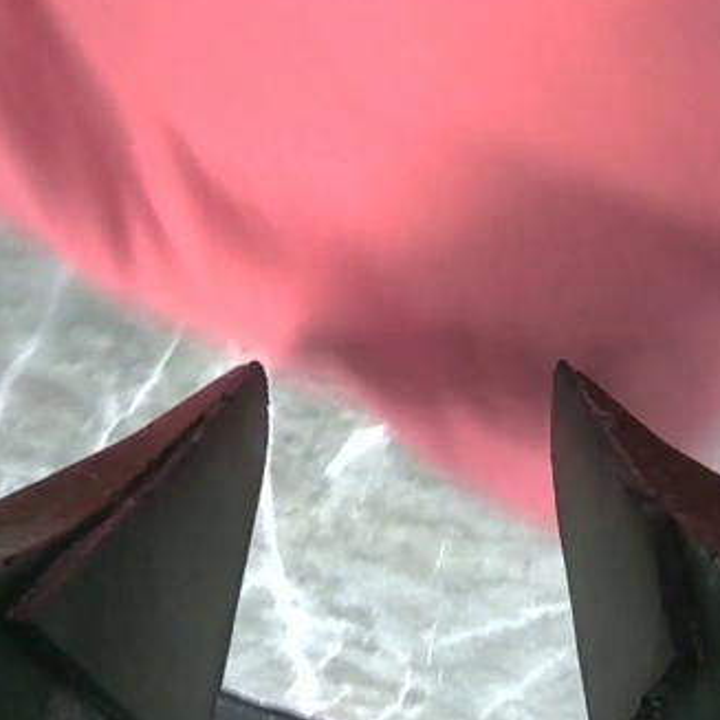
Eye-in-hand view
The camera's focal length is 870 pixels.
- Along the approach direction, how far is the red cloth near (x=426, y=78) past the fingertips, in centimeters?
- approx. 4.7 centimeters
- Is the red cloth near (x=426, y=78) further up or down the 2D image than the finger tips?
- up
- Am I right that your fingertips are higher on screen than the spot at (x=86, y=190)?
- no
